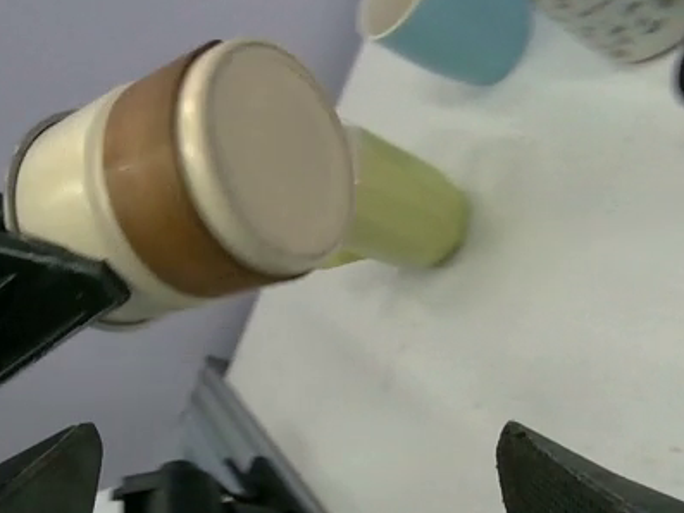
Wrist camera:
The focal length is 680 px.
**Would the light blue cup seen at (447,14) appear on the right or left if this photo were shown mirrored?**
left

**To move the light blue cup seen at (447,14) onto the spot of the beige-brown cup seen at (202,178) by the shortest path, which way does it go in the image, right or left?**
left

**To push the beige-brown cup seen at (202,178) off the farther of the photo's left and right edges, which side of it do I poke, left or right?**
left

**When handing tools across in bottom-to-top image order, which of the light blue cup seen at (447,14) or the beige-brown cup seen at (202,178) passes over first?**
the beige-brown cup

